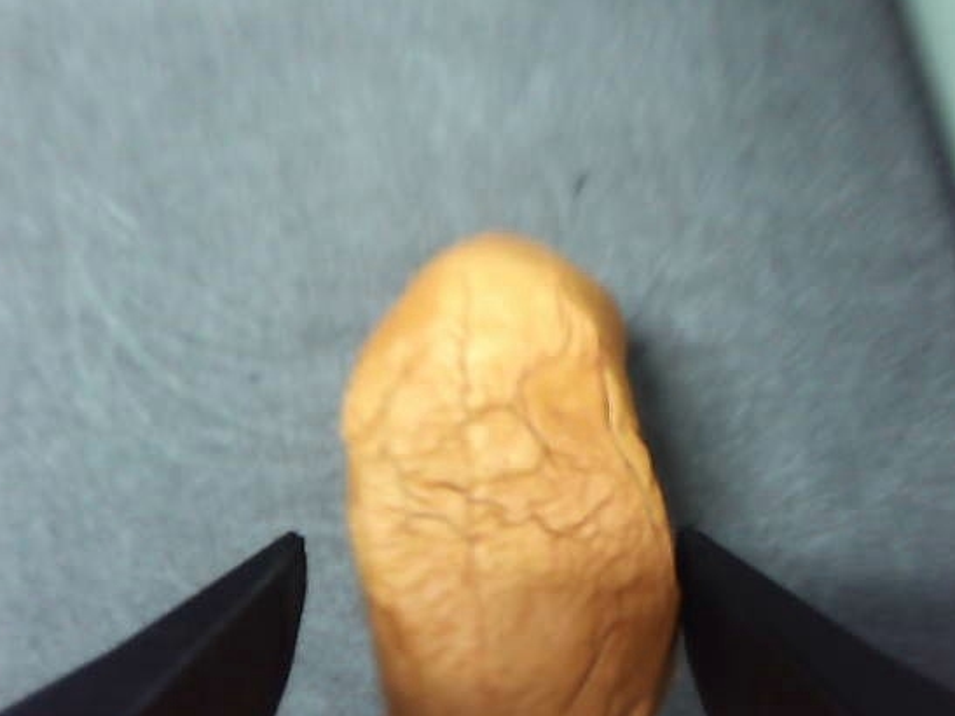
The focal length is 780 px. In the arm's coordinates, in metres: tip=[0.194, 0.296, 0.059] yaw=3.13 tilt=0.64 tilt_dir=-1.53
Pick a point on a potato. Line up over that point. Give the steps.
Potato: at (510, 510)
Spot straight below the gripper: (495, 557)
Offset right in the image: about 0.002 m
Offset up in the image: about 0.006 m
Image right, in the arm's axes = (cos(yaw), sin(yaw)) = (cos(3.13), sin(3.13)) = (-1.000, 0.012)
Image up, in the arm's axes = (-sin(yaw), cos(yaw)) = (-0.012, -1.000)
Move = offset right * image right + offset up * image up = 0.002 * (-1.000, 0.012) + 0.006 * (-0.012, -1.000) = (-0.002, -0.006) m
New position = tip + move = (0.194, 0.296) + (-0.002, -0.006) = (0.192, 0.290) m
Distance to move = sqrt((-0.002)^2 + (-0.006)^2) = 0.006 m
Lined up before moving (within 0.02 m)? 0.006 < 0.02, so yes
